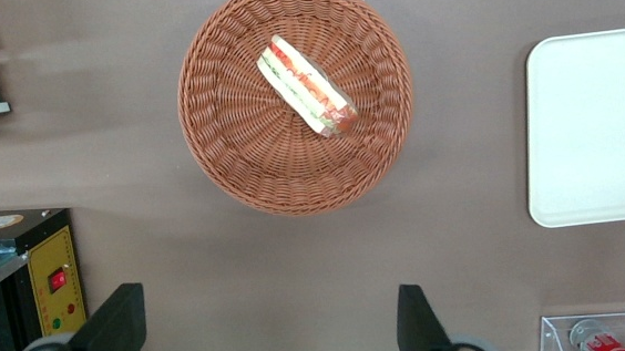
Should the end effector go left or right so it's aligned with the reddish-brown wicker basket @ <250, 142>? From what I can see, left.
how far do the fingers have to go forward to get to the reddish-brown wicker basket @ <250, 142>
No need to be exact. That'd be 43 centimetres.
